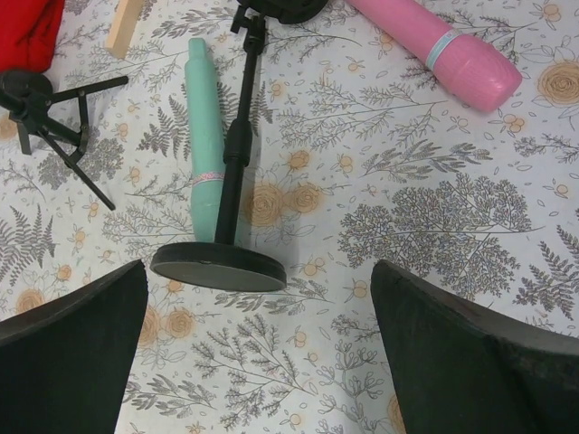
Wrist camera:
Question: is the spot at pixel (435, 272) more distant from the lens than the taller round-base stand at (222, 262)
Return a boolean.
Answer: True

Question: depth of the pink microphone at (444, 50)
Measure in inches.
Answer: 13.3 in

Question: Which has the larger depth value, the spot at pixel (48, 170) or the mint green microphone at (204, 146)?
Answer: The spot at pixel (48, 170)

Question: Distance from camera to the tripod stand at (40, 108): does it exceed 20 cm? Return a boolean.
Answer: True

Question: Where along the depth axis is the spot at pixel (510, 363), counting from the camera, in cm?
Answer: 6.8 cm

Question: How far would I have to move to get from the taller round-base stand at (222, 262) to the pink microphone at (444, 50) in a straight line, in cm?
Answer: 25.5 cm

